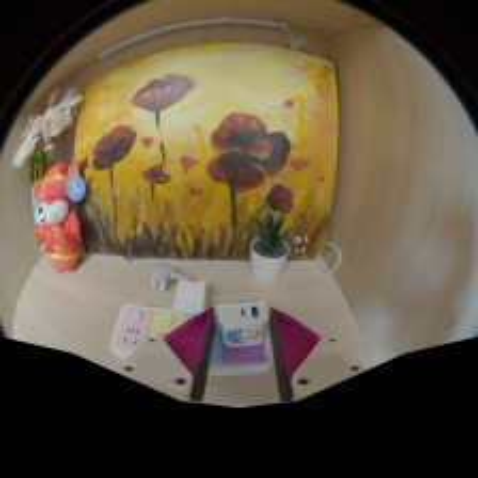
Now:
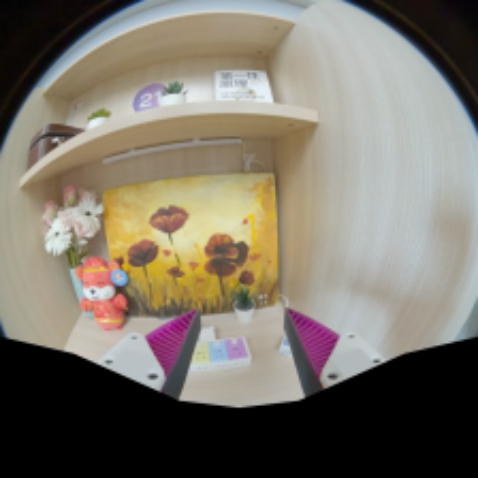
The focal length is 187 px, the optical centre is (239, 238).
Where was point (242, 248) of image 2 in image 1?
[279, 144]
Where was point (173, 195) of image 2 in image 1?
[176, 63]
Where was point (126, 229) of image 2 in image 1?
[100, 117]
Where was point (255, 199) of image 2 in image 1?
[306, 79]
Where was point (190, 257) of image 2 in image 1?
[185, 148]
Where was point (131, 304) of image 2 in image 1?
[89, 232]
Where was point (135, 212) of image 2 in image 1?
[117, 92]
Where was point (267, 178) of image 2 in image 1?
[324, 64]
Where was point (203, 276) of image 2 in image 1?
[203, 184]
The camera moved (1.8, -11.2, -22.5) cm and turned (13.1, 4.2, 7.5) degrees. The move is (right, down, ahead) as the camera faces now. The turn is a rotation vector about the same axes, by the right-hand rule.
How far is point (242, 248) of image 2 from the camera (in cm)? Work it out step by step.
Same point in image 1: (279, 144)
Lens distortion: too large to triangulate
Estimated depth ≈ 50.6 cm
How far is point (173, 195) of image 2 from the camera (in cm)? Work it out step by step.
Same point in image 1: (176, 63)
Lens distortion: too large to triangulate
Estimated depth ≈ 45.7 cm
